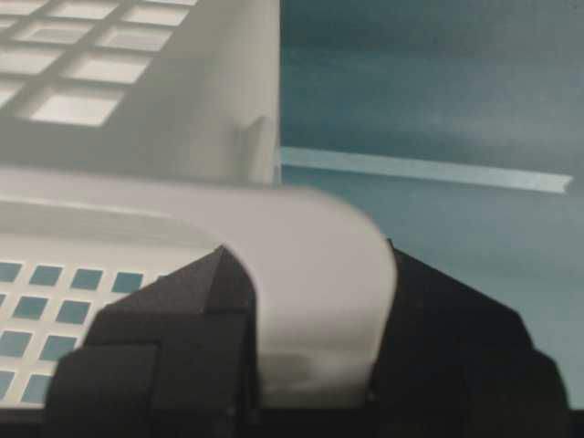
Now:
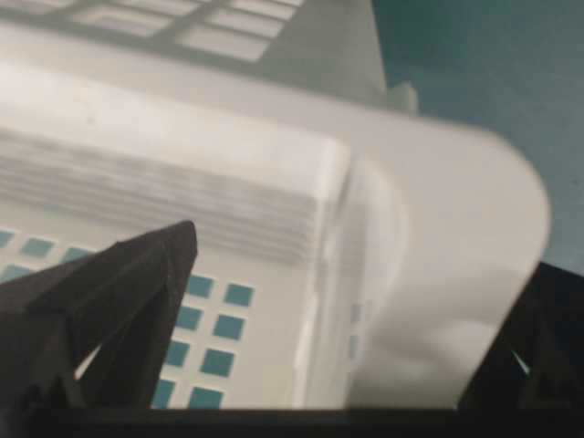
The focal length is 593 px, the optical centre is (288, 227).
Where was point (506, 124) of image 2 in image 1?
[355, 18]
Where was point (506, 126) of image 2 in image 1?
[356, 19]
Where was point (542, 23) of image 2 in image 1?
out of view
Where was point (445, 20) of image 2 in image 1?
out of view
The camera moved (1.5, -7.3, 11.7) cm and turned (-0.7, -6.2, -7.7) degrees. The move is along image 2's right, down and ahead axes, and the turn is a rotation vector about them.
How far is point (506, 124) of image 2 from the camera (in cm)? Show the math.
Same point in image 1: (355, 18)
Lens distortion: small
Without the rotation = (355, 18) rotated by (0.7, 6.2, 7.7) degrees = (450, 21)
Disparity in y = 21 - 124 = -103 px
Pixels from centre = 21 - 227 = -206 px
Depth = (focal length × move down - pixels from centre × move ahead) / disparity = (593 × (-7.3) - (-206) × 11.7) / (-103) = (-4328.9 - (-2410.2)) / (-103) = -1918.7 / (-103) = 18.6 cm
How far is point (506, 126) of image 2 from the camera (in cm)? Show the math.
Same point in image 1: (356, 19)
Lens distortion: small
Without the rotation = (356, 19) rotated by (0.7, 6.2, 7.7) degrees = (451, 22)
Disparity in y = 22 - 126 = -104 px
Pixels from centre = 22 - 227 = -205 px
Depth = (focal length × move down - pixels from centre × move ahead) / disparity = (593 × (-7.3) - (-205) × 11.7) / (-104) = (-4328.9 - (-2398.5)) / (-104) = -1930.4 / (-104) = 18.6 cm
